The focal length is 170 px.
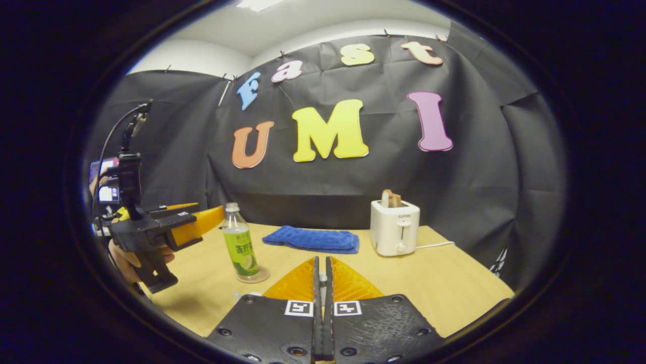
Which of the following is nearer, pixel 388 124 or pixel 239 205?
pixel 388 124

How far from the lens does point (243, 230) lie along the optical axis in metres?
0.31

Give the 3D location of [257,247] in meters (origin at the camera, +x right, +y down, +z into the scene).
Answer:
(-0.250, 0.263, 0.538)

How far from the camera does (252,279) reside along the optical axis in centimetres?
31.2

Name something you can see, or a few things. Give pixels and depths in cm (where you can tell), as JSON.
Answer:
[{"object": "water bottle", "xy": [240, 248]}, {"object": "toaster", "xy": [394, 230], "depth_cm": 39.8}, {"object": "blue cloth", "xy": [313, 239], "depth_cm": 57.2}]

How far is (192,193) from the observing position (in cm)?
89.0

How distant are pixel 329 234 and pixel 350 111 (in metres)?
0.61

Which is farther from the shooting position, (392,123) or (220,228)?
(220,228)

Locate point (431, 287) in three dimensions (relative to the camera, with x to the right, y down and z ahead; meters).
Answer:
(0.227, 0.244, 0.223)

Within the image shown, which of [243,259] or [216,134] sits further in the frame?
[216,134]

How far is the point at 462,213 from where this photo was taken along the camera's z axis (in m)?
0.47

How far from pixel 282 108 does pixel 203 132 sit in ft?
2.40

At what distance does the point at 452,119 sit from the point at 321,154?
2.029 feet

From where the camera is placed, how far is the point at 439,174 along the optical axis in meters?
0.53

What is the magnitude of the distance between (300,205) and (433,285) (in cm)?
64.6

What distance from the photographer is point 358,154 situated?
0.66 m

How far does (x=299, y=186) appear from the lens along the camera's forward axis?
2.459 feet

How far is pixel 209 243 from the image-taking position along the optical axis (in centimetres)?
51.5
